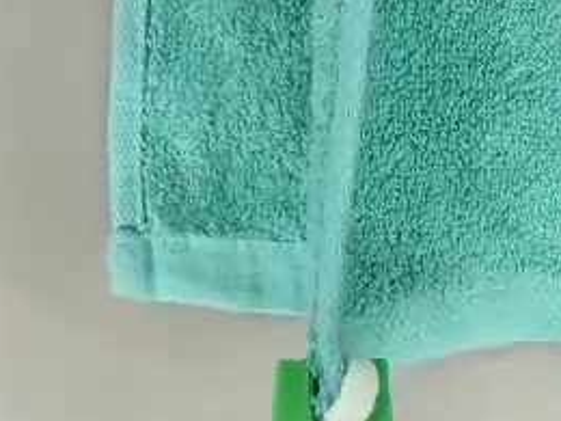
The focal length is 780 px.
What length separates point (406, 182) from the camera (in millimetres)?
172

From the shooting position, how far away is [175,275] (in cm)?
18.5

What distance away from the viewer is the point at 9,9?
16.3cm

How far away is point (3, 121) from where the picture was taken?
17.3 centimetres

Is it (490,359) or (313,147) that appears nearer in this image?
(313,147)

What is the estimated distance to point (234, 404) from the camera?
0.659 ft

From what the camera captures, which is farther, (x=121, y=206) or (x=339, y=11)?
(x=121, y=206)

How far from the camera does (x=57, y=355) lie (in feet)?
0.647

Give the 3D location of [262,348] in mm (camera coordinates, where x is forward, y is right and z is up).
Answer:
(194, -5, -34)

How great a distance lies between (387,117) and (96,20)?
6.7 centimetres

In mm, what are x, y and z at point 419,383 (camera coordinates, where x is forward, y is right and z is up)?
(197, 35, -45)

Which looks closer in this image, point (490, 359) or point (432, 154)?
point (432, 154)

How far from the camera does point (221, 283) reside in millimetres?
185

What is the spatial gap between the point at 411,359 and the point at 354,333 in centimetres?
1.7

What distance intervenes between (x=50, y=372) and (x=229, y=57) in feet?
0.318

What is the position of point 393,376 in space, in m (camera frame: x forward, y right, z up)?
(0.196, 0.029, -0.043)

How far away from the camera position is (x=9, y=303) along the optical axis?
19.2cm

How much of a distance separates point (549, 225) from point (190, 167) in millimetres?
84

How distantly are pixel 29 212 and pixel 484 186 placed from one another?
0.350ft

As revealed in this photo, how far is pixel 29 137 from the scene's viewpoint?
17.5cm

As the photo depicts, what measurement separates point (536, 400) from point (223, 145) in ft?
0.352
